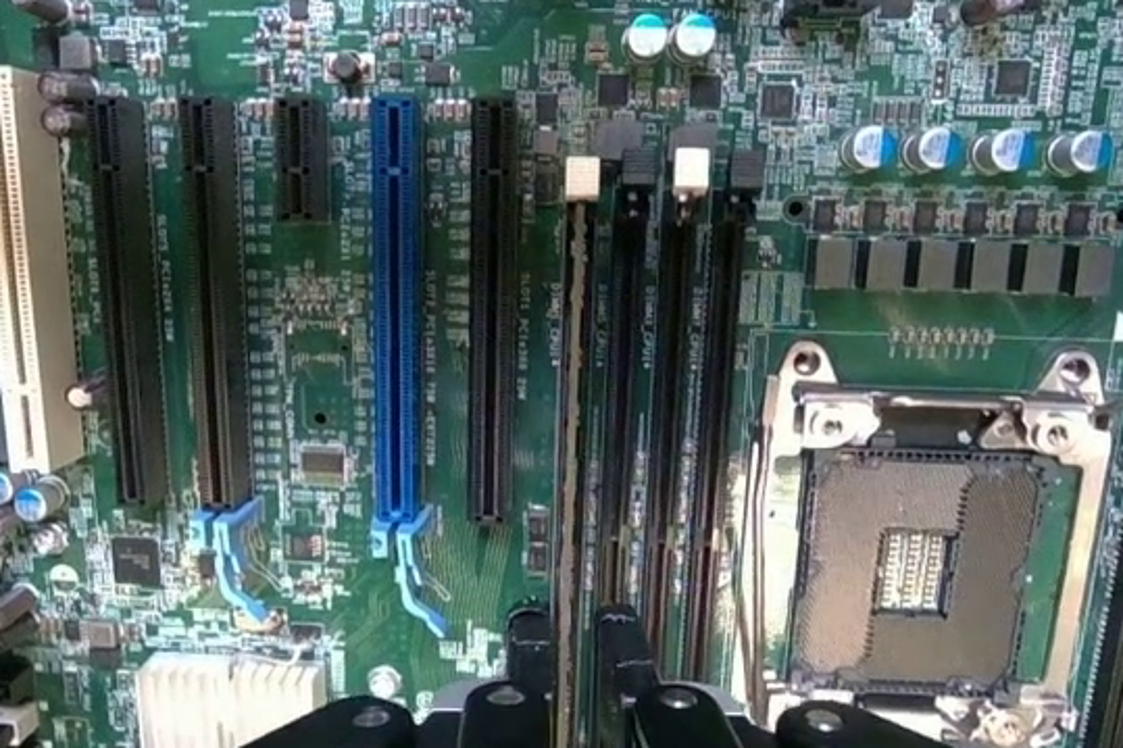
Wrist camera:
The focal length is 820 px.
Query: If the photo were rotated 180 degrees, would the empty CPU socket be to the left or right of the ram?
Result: Left
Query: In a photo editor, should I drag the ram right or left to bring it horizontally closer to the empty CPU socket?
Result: Right
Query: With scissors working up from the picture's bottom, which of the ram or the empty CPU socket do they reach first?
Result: The empty CPU socket
